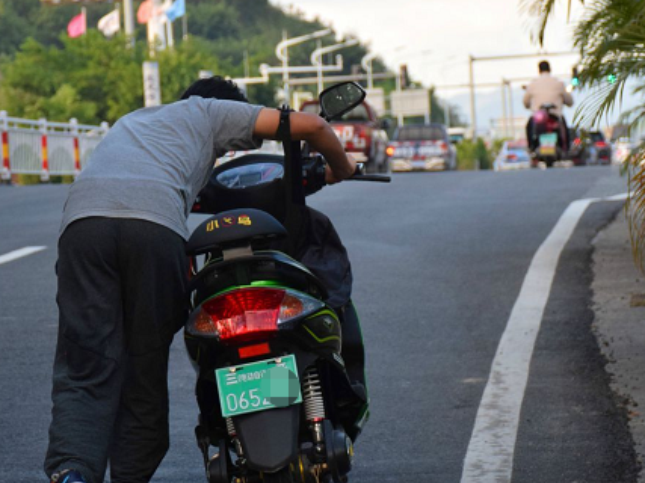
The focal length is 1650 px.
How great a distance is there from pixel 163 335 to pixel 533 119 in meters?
25.4

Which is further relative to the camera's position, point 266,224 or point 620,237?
point 620,237

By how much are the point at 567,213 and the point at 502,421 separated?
35.2ft

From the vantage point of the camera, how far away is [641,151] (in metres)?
8.65

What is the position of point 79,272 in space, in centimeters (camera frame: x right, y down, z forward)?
(-80, 10, 544)

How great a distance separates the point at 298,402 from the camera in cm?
515

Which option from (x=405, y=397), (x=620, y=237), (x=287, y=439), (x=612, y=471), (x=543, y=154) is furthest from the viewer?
(x=543, y=154)

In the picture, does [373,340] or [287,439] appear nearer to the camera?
[287,439]

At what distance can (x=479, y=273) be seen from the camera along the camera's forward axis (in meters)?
12.5

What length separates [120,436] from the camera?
219 inches

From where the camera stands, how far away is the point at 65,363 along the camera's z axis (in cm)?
551

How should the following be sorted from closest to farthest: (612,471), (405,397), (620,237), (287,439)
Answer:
(287,439)
(612,471)
(405,397)
(620,237)

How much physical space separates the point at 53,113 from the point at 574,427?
6474 centimetres

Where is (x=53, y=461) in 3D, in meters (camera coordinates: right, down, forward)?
(-0.87, 0.71, 5.30)

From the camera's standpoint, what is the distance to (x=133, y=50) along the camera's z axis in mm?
72418

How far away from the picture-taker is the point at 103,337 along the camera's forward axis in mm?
5446

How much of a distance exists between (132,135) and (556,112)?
973 inches

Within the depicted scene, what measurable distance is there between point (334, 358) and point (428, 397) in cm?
257

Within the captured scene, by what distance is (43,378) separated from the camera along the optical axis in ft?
28.3

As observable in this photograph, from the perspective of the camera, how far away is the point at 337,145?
5767mm

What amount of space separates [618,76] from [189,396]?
354 centimetres

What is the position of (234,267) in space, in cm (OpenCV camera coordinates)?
(-28, 8, 525)
